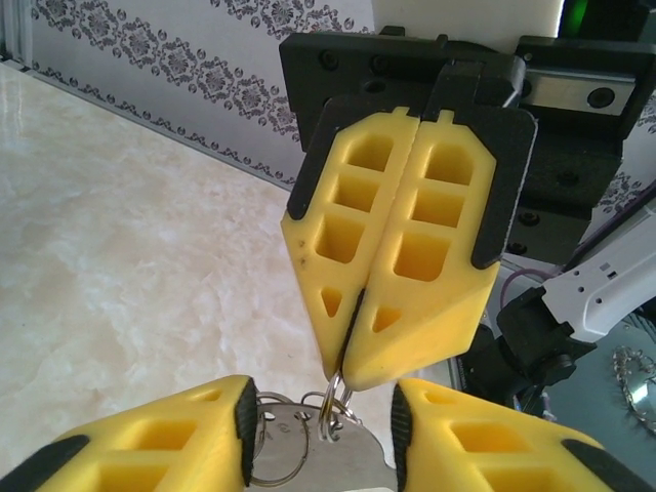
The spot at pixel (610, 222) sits 713 mm from the camera.
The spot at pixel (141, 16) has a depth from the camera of 571 mm.
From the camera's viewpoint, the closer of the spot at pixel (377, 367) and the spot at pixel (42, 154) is the spot at pixel (377, 367).
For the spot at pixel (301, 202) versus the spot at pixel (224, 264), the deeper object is the spot at pixel (224, 264).
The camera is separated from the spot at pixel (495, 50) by 118 mm.
